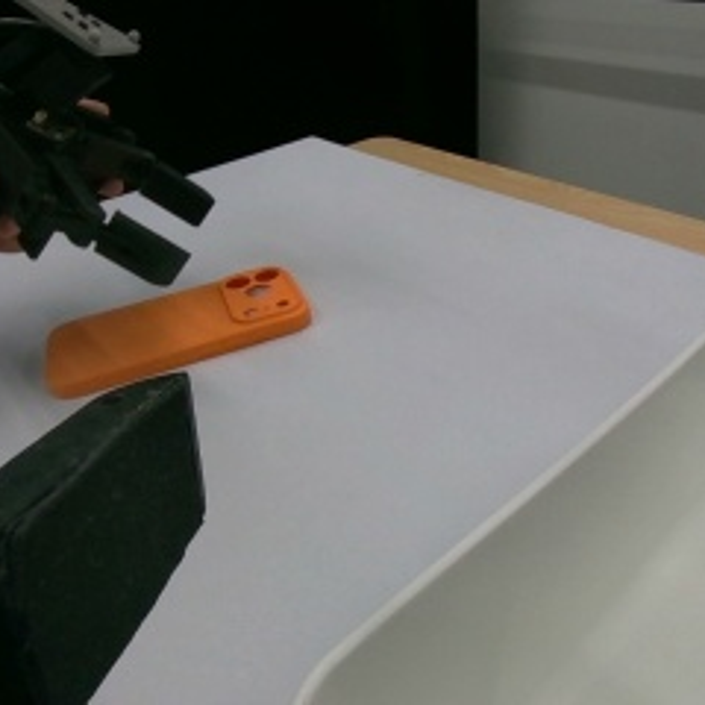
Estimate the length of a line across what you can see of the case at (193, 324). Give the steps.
Physical span ≈ 15.1 cm
Edge pixels: (45, 368), (304, 292)
Apparent span = √((304 − 45)² + (368 − 292)²) = 270 px
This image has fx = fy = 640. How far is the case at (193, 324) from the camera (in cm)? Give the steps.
Depth = focal length × physical span ÷ apparent span = 640 × 15.1 ÷ 270 = 35.8 cm
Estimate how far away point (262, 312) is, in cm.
38.8
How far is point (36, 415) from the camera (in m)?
0.339
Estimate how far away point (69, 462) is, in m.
0.067
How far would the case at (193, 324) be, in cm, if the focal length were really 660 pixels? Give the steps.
Depth = focal length × physical span ÷ apparent span = 660 × 15.1 ÷ 270 = 36.9 cm
